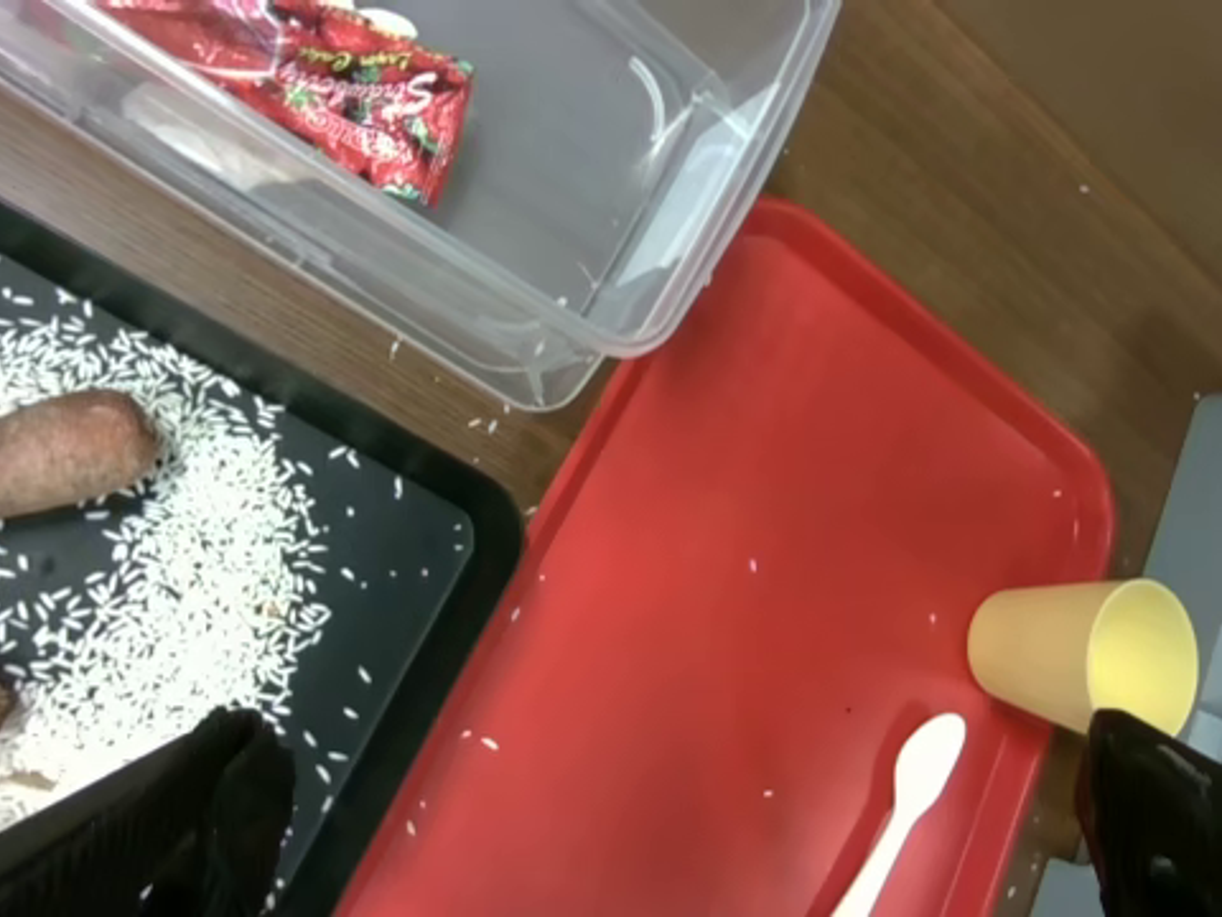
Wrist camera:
The breadth of the yellow cup at <1080, 648> is about 6.6 cm.
The distance between the lens and the red tray at <821, 482> is 40.1 cm.
In this photo, of the yellow cup at <1080, 648> and the brown sausage-shaped scrap at <75, 447>, the more distant one is the yellow cup.
From where the picture was taken, the black tray at <403, 627> is about 31.4 cm away.
